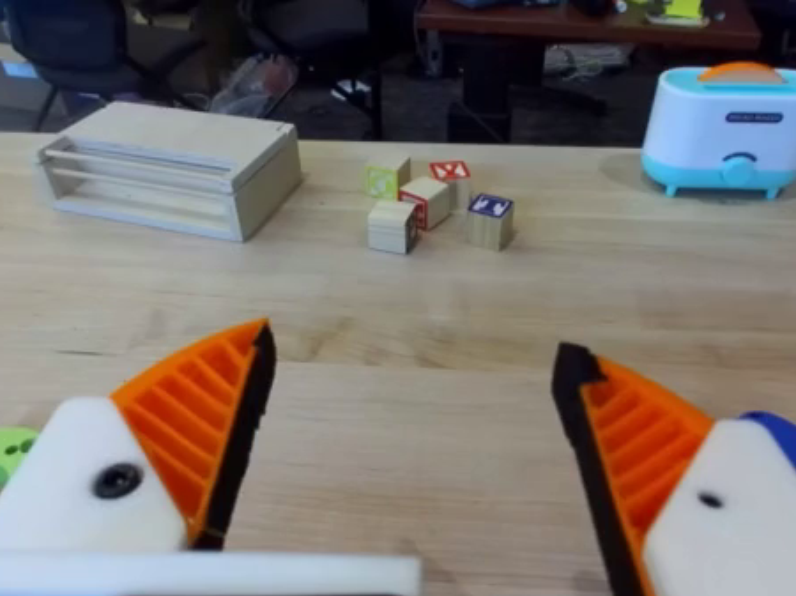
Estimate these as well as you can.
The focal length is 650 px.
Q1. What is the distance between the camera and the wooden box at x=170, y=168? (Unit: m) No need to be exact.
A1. 0.53 metres

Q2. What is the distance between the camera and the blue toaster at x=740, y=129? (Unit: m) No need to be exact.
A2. 0.51 metres

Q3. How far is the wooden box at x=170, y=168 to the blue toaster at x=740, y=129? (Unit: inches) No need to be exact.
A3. 18 inches

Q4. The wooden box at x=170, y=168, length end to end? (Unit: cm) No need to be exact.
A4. 21 centimetres

